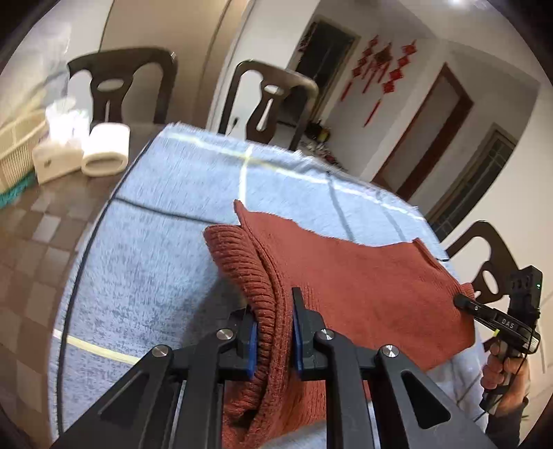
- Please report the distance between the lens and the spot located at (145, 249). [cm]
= 17.7
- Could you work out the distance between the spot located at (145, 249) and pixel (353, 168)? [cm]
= 259.0
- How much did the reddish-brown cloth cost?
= The photo doesn't show a price, so I can't tell what the cloth cost.
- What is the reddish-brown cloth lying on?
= A table with a bluish-grey covering
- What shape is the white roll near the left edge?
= It looks like a short cylinder.
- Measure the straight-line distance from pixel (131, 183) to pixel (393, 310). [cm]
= 34.0
